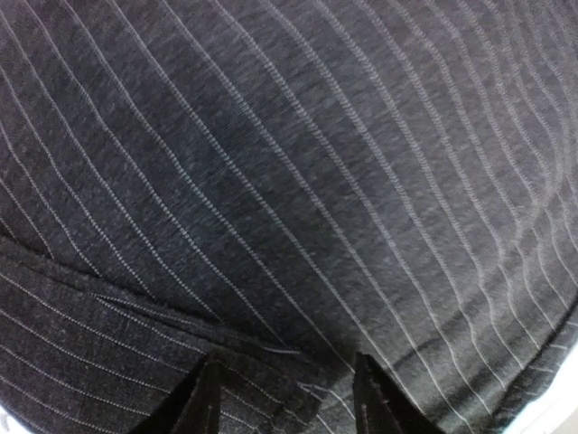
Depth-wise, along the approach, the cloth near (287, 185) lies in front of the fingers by 19 millimetres.
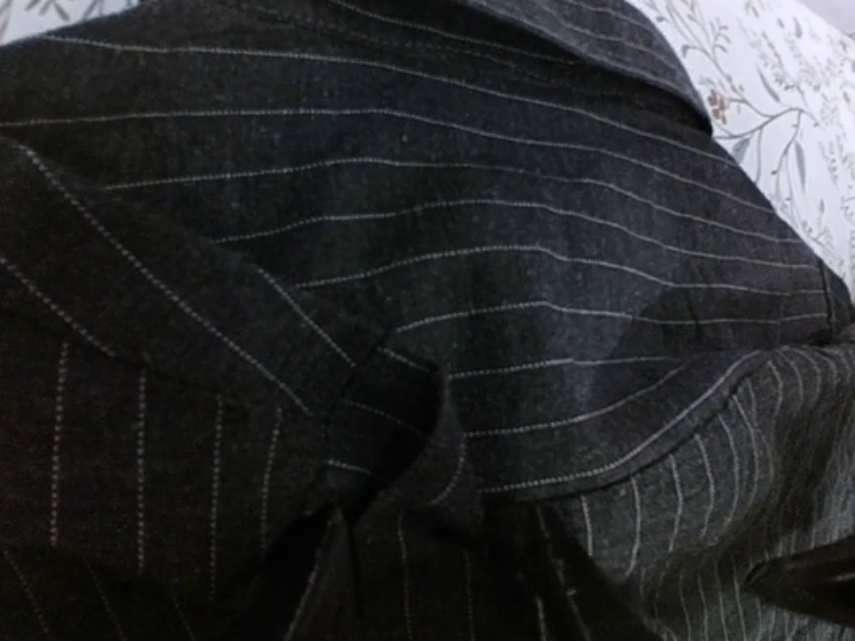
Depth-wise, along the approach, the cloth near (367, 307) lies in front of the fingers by 25 millimetres.
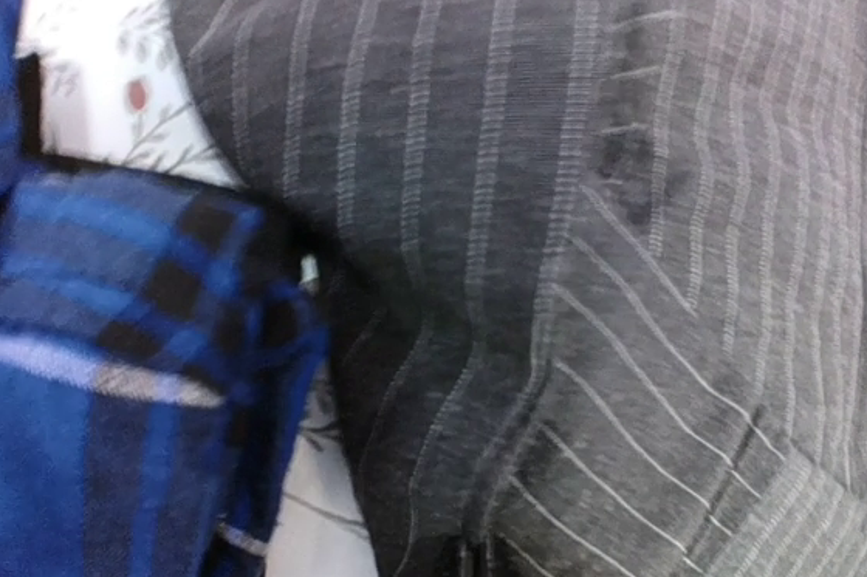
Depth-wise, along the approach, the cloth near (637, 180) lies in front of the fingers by 49 millimetres.
